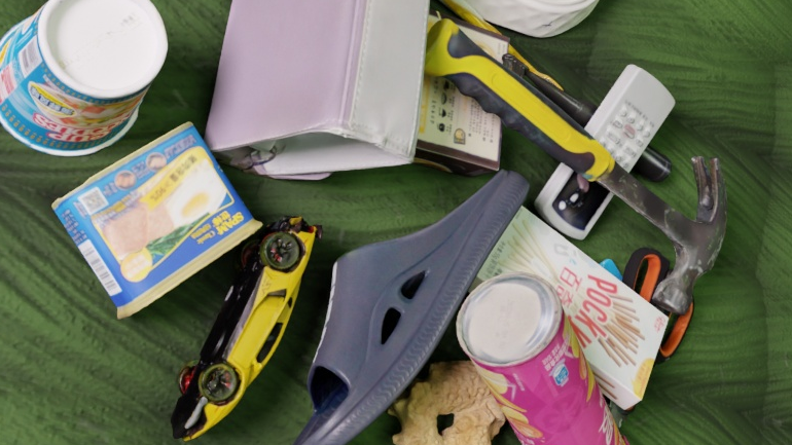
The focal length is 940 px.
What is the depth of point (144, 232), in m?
0.57
